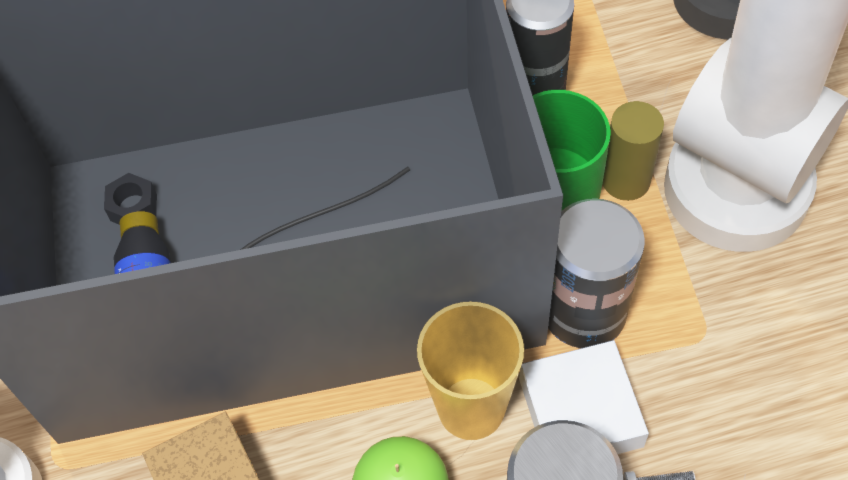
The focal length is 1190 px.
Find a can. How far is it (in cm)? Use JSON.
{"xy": [594, 272], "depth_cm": 81.9}
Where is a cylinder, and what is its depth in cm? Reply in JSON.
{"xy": [632, 150], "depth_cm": 92.5}
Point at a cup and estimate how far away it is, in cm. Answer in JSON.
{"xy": [470, 366], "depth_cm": 89.5}
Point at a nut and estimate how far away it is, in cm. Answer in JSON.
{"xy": [125, 191], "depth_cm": 99.9}
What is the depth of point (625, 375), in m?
0.879
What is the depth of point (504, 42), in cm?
80.6
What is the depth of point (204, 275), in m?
0.732
